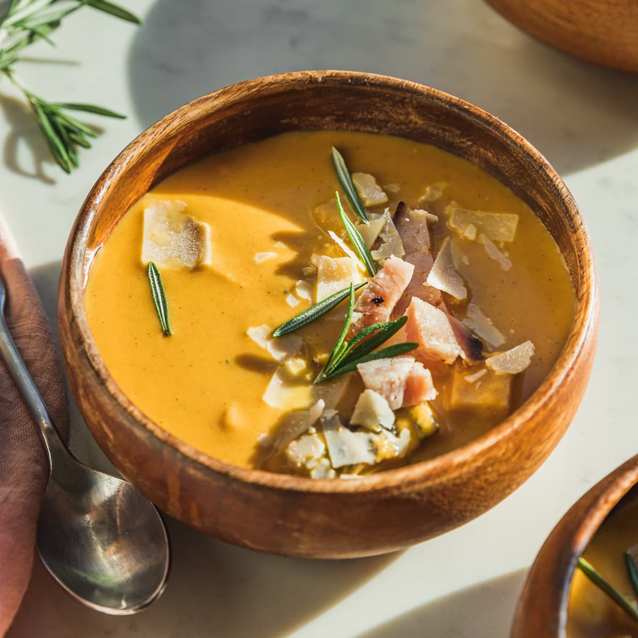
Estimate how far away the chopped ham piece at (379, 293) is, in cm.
61.9
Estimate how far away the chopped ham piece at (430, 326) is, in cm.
60.9
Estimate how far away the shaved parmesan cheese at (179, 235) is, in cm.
63.9
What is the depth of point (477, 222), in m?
0.645
